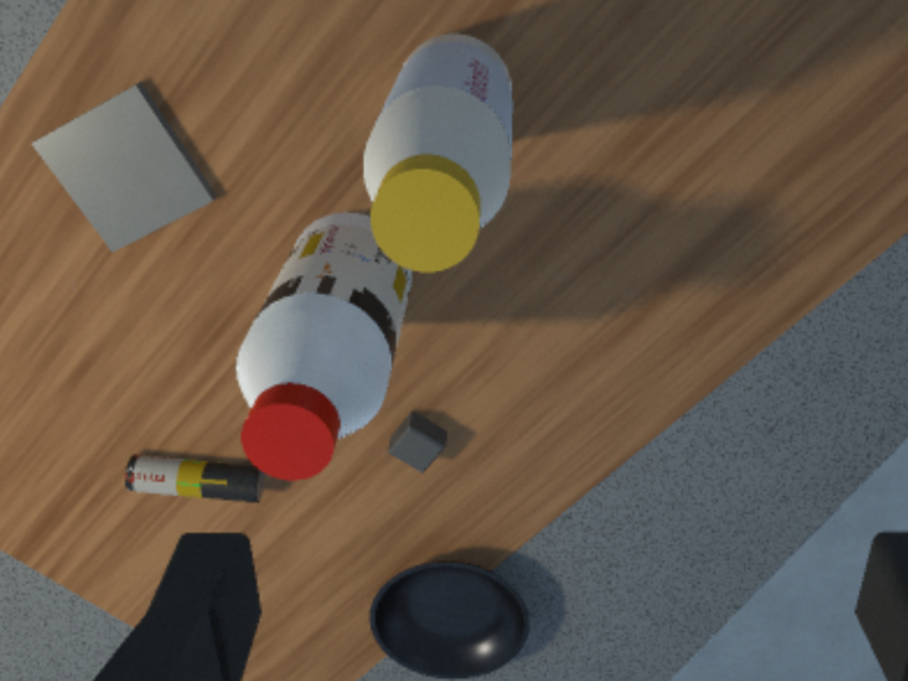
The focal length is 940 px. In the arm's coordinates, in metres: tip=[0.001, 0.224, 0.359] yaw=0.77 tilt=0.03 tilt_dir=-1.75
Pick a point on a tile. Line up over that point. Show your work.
Tile: at (126, 167)
Going straight down, the gripper lands at: (533, 99)
Offset right in the picture ≈ -0.170 m
Offset up in the picture ≈ -0.026 m
Picture right, in the arm's axes = (cos(yaw), sin(yaw)) = (cos(0.77), sin(0.77)) = (0.718, 0.696)
Picture up, in the arm's axes = (-sin(yaw), cos(yaw)) = (-0.696, 0.718)
Move = offset right × picture right + offset up × picture up = -0.170 × (0.718, 0.696) + (-0.026) × (-0.696, 0.718) = (-0.104, -0.137) m
Target = tip + move = (0.001, 0.224) + (-0.104, -0.137) = (-0.103, 0.087) m
Distance to move = √((-0.104)² + (-0.137)²) = 0.172 m
Lined up before moving (within 0.02 m)? 0.172 ≥ 0.02, so no
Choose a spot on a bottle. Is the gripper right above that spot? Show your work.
Bottle: at (441, 154)
Going straight down, the gripper lands at: (533, 99)
Offset right in the picture ≈ -0.028 m
Offset up in the picture ≈ 0.016 m (as if seen from straight overhead; perspective puts the point's pixel below the landing spot)
Picture right, in the arm's axes = (cos(yaw), sin(yaw)) = (cos(0.77), sin(0.77)) = (0.718, 0.696)
Picture up, in the arm's axes = (-sin(yaw), cos(yaw)) = (-0.696, 0.718)
Move = offset right × picture right + offset up × picture up = -0.028 × (0.718, 0.696) + 0.016 × (-0.696, 0.718) = (-0.031, -0.008) m
Target = tip + move = (0.001, 0.224) + (-0.031, -0.008) = (-0.030, 0.216) m
Distance to move = √((-0.031)² + (-0.008)²) = 0.032 m
Lined up (within 0.02 m)? 0.032 ≥ 0.02, so no
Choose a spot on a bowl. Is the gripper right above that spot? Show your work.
Bowl: at (450, 619)
Going straight down, the gripper lands at: (533, 99)
Offset right in the picture ≈ -0.042 m
Offset up in the picture ≈ -0.286 m
Picture right, in the arm's axes = (cos(yaw), sin(yaw)) = (cos(0.77), sin(0.77)) = (0.718, 0.696)
Picture up, in the arm's axes = (-sin(yaw), cos(yaw)) = (-0.696, 0.718)
Move = offset right × picture right + offset up × picture up = -0.042 × (0.718, 0.696) + (-0.286) × (-0.696, 0.718) = (0.169, -0.235) m
Target = tip + move = (0.001, 0.224) + (0.169, -0.235) = (0.170, -0.011) m
Distance to move = √(0.169² + (-0.235)²) = 0.289 m
Lined up (within 0.02 m)? 0.289 ≥ 0.02, so no
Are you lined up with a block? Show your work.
Block: at (418, 441)
Going straight down, the gripper lands at: (533, 99)
Offset right in the picture ≈ -0.052 m
Offset up in the picture ≈ -0.157 m
Picture right, in the arm's axes = (cos(yaw), sin(yaw)) = (cos(0.77), sin(0.77)) = (0.718, 0.696)
Picture up, in the arm's axes = (-sin(yaw), cos(yaw)) = (-0.696, 0.718)
Move = offset right × picture right + offset up × picture up = -0.052 × (0.718, 0.696) + (-0.157) × (-0.696, 0.718) = (0.072, -0.149) m
Target = tip + move = (0.001, 0.224) + (0.072, -0.149) = (0.073, 0.075) m
Distance to move = √(0.072² + (-0.149)²) = 0.165 m
Lined up (within 0.02 m)? 0.165 ≥ 0.02, so no
